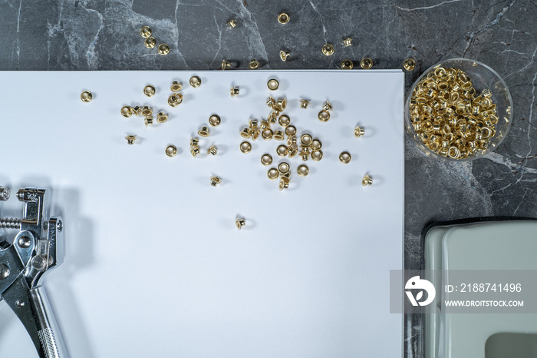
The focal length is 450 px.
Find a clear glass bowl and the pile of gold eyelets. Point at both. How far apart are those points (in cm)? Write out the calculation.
Clear glass bowl: at (479, 84), depth ≈ 27.6 cm
Pile of gold eyelets: at (452, 114), depth ≈ 26.8 cm
Offset across the image ≈ 2.8 cm
Depth offset = 27.6 - 26.8 = 0.8 cm
Distance = √(offset across the image² + depth offset²) = √(2.8² + 0.8²) = 2.9 cm
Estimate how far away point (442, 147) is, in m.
0.265
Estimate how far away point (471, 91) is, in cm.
27.4
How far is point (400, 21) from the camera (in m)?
0.280
